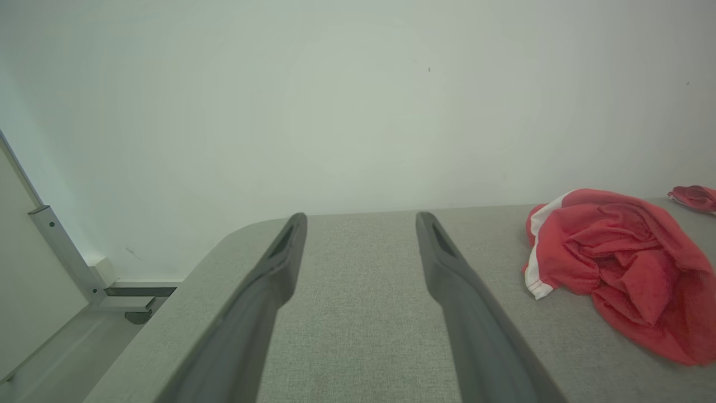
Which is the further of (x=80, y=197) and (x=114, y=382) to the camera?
(x=80, y=197)

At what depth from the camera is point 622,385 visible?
21.3 centimetres

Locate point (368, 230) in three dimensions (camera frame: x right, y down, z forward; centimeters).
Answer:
(1.7, 2.8, 46.2)

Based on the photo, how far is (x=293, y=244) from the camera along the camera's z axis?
0.094m

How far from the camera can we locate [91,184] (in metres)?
0.728

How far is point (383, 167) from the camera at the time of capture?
655 millimetres

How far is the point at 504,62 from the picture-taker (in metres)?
0.549

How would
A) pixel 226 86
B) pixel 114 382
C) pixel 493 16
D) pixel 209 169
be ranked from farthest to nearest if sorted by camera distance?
pixel 209 169 → pixel 226 86 → pixel 493 16 → pixel 114 382

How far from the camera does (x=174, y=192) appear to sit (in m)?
0.718

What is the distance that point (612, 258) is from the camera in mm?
284

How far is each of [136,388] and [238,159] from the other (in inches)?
20.34

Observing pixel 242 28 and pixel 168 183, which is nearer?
pixel 242 28

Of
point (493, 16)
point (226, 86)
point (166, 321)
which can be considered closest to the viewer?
point (166, 321)

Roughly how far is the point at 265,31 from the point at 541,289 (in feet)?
2.149

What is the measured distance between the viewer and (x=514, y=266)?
34.2 cm

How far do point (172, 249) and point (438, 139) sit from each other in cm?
80.3

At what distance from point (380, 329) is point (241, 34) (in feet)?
2.047

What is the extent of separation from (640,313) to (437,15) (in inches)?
22.23

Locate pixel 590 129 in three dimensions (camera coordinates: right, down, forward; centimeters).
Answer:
(51.7, -18.7, 59.3)

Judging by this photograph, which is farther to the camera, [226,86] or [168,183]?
[168,183]

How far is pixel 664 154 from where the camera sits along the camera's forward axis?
0.606m

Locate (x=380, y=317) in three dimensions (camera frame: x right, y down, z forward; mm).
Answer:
(23, 113, 296)

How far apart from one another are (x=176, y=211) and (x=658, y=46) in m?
1.186
